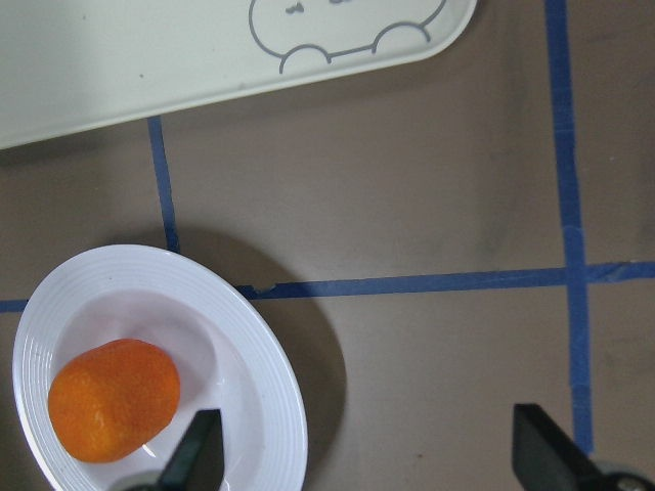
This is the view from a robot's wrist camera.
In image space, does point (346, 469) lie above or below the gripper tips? below
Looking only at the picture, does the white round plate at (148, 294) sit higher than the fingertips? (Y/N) Y
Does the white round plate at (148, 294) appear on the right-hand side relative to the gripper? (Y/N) N
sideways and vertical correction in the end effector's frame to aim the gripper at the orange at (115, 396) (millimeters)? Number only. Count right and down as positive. -137, 42
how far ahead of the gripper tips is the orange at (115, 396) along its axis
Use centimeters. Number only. 11.1
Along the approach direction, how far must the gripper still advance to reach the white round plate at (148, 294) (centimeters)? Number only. 14.6
